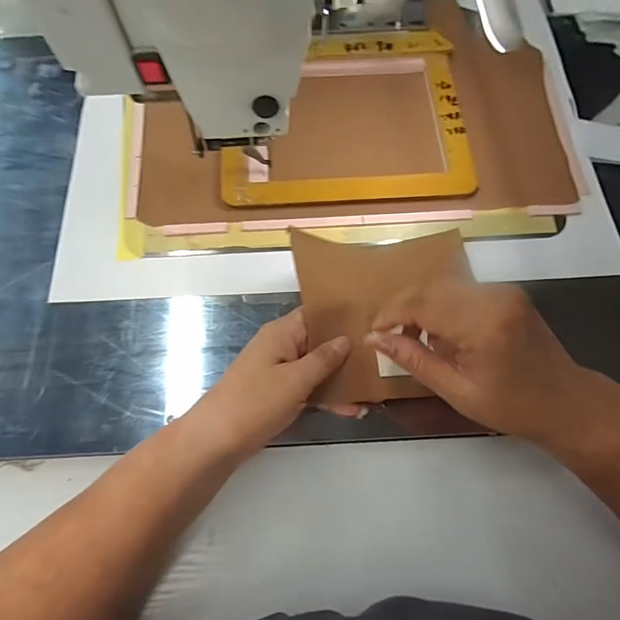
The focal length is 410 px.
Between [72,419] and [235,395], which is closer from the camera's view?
[235,395]

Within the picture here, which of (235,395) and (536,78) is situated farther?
(536,78)

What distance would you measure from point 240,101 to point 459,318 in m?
0.20

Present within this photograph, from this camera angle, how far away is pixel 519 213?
1.229ft

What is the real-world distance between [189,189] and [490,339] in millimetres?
301

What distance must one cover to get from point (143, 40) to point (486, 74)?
37.2 cm

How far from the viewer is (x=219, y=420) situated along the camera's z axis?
9.42 inches

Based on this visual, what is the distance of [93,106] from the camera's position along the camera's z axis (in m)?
0.44

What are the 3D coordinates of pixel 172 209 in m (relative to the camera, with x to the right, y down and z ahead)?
(-0.128, -0.094, 0.384)

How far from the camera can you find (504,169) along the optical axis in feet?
1.31

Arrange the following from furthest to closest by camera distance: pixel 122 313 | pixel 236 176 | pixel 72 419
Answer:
pixel 236 176, pixel 122 313, pixel 72 419

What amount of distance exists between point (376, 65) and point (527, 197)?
0.672 ft

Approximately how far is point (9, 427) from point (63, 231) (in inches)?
6.81

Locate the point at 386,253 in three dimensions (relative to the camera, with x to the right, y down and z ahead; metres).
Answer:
(0.065, -0.048, 0.350)

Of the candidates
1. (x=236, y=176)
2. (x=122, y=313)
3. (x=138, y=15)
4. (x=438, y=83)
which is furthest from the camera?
(x=438, y=83)

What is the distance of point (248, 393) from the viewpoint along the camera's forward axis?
24.6cm

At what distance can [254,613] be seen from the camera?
267 mm

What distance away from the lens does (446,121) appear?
1.350 feet

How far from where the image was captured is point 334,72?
1.378 ft

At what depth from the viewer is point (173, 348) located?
350mm

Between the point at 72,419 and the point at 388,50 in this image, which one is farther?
the point at 388,50

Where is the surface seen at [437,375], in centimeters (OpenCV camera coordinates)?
(7.6, 3.9, 24.7)

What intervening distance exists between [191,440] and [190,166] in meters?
0.27
